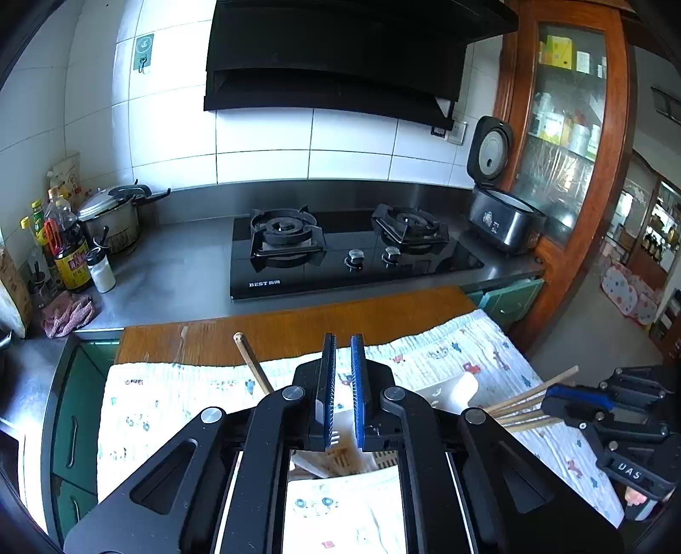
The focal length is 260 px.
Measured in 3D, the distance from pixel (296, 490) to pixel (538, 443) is 385 mm.
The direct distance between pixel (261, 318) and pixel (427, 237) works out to 597 mm.
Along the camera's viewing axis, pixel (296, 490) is 237 mm out.
